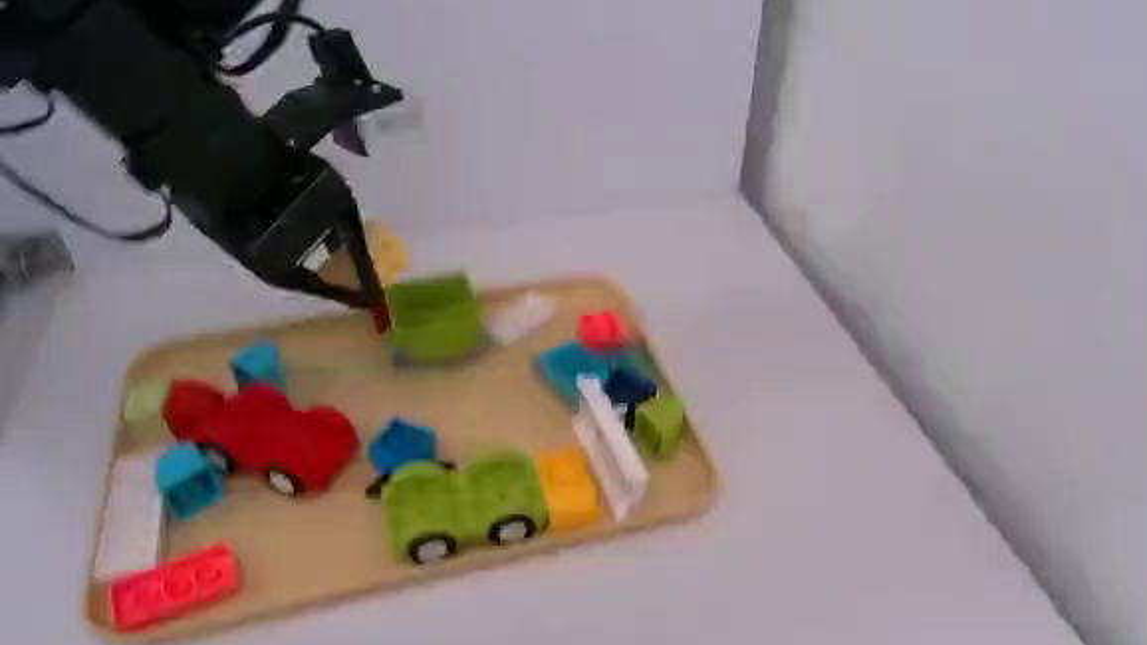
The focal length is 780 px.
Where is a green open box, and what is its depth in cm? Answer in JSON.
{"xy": [437, 318], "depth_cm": 58.2}
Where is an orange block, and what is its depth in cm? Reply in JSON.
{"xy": [568, 487], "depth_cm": 49.4}
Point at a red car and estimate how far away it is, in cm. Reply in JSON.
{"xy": [270, 439], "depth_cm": 49.4}
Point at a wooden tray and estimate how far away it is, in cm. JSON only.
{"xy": [397, 552], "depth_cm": 45.5}
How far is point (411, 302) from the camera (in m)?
0.60
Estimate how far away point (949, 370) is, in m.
0.57
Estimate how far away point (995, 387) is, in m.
0.53
